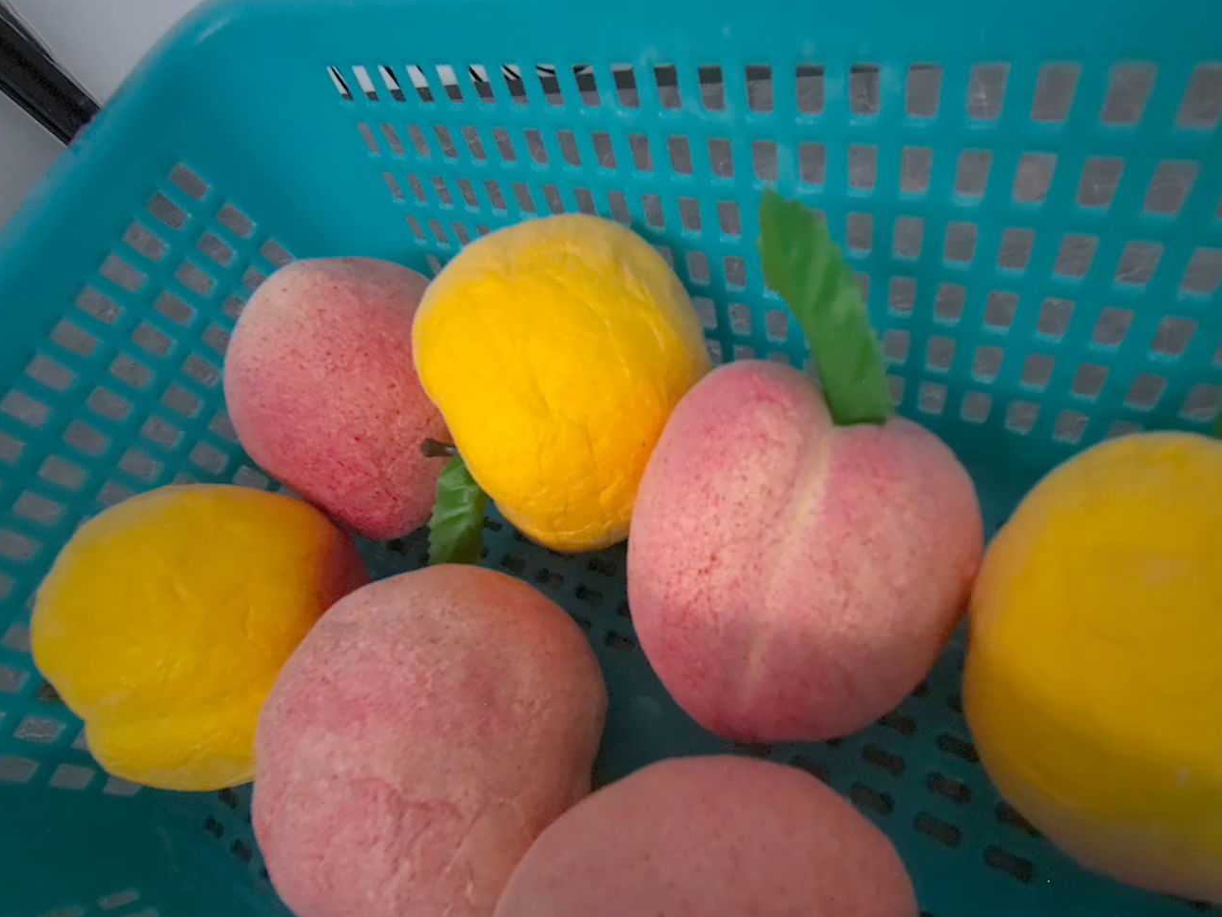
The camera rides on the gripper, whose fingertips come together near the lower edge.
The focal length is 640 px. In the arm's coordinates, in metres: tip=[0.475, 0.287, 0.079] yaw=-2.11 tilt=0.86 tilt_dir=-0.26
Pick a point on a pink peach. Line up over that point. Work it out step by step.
Pink peach: at (701, 914)
Where the gripper would land: (704, 904)
Gap right in the image ≈ 0.001 m
Gap up in the image ≈ 0.000 m
Image right, in the arm's axes = (cos(yaw), sin(yaw)) = (cos(-2.11), sin(-2.11)) = (-0.513, -0.858)
Image up, in the arm's axes = (-sin(yaw), cos(yaw)) = (0.858, -0.513)
Move = gap right × image right + gap up × image up = 0.001 × (-0.513, -0.858) + 0.000 × (0.858, -0.513) = (-0.001, -0.001) m
Target = tip + move = (0.475, 0.287) + (-0.001, -0.001) = (0.474, 0.286) m
Length of the move = √((-0.001)² + (-0.001)²) = 0.001 m
Lined up before the move (within 0.02 m)? 0.001 < 0.02, so yes
